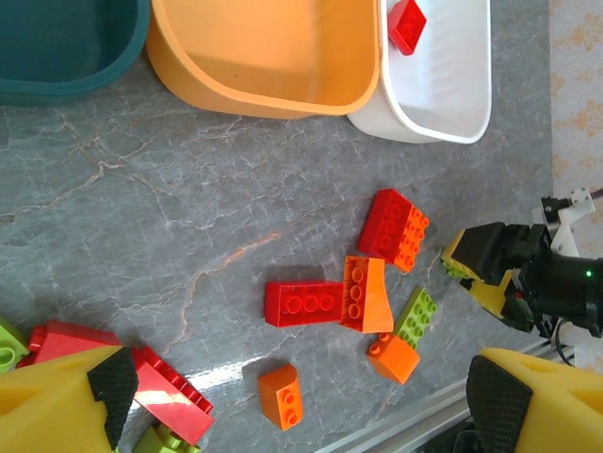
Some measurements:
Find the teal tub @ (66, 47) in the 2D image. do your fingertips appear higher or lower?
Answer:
lower
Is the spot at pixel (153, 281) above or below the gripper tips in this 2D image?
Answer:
above
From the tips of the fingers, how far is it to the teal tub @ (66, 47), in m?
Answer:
about 0.227 meters
